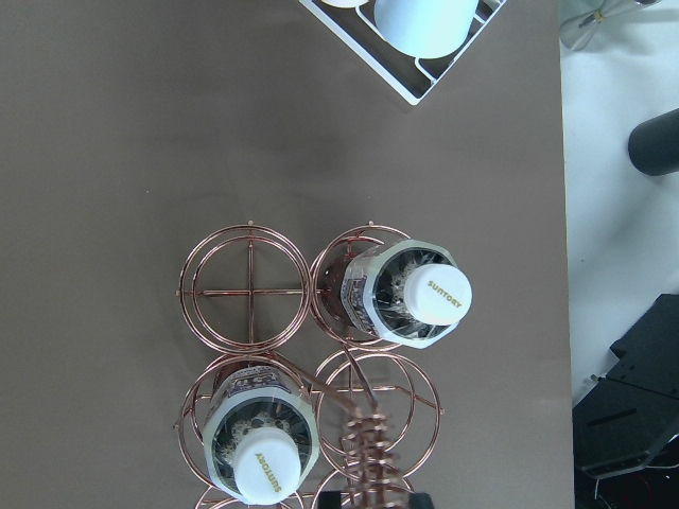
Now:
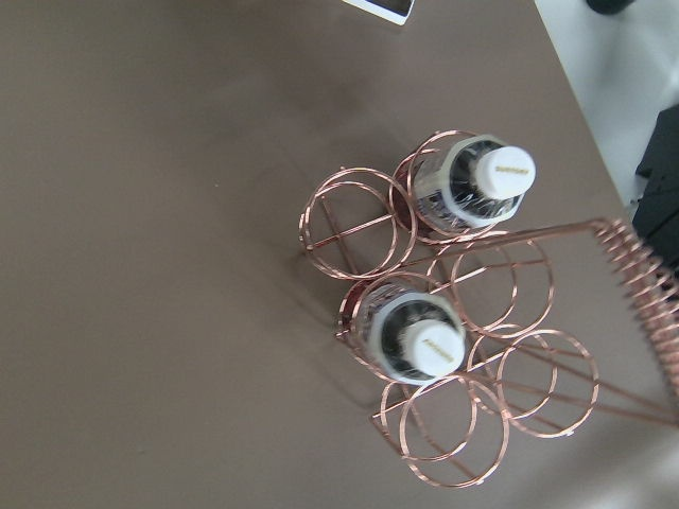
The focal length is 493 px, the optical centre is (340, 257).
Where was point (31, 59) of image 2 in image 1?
[24, 35]
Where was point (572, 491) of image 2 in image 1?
out of view
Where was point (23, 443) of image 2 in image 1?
out of view
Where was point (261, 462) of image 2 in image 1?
out of view
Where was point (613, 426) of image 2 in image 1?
out of view
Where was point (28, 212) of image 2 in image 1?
out of view
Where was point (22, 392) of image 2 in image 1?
out of view
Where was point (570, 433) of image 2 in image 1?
out of view
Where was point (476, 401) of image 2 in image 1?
out of view
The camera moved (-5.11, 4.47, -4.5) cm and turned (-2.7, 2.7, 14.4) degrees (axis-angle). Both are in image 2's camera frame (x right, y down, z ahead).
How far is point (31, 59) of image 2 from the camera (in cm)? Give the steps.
Match in image 1: (24, 35)
Lens distortion: small
Without the rotation = (24, 35) rotated by (2.7, -2.7, -14.4) degrees = (-68, 92)
Parallax in x = -68 - 31 = -99 px
Pixels from centre = -68 - 340 = -408 px
Depth = (focal length * move right - pixels from centre * move ahead) / parallax = (493 * (-5.11) - (-408) * (-4.5)) / (-99) = (-2519.23 - 1836) / (-99) = -4355.23 / (-99) = 44.0 cm
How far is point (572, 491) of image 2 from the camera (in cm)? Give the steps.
Match in image 1: out of view, so can't triangulate
Depth: about 53.2 cm
